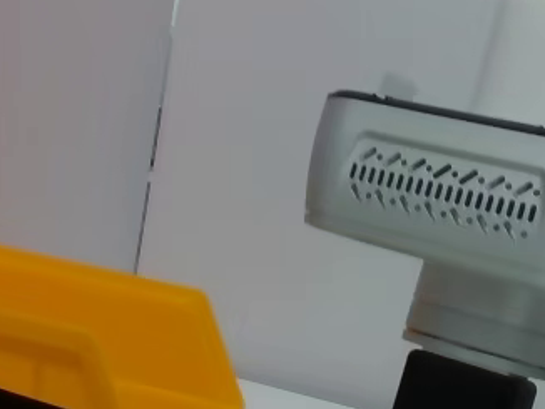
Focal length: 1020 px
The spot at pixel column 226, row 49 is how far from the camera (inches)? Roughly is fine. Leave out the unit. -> 34
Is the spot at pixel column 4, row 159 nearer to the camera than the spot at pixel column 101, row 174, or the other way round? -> spot at pixel column 4, row 159
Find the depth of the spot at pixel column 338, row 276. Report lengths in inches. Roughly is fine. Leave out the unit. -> 33
